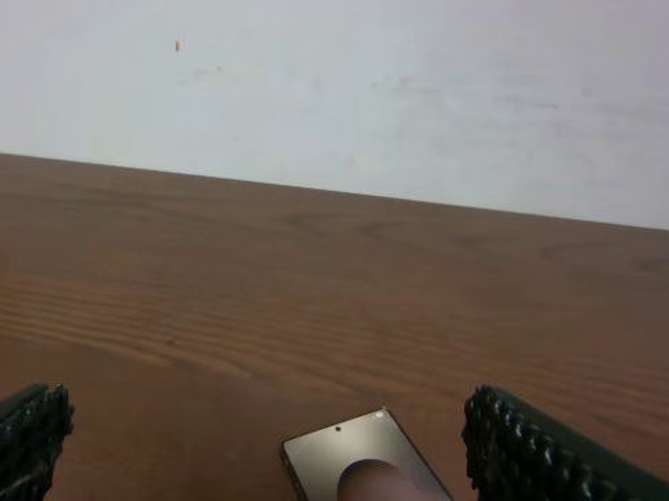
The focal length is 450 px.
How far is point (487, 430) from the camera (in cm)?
8.9
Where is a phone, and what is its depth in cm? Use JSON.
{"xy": [356, 461], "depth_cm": 26.3}
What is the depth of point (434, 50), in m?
0.52
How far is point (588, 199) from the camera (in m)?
0.59
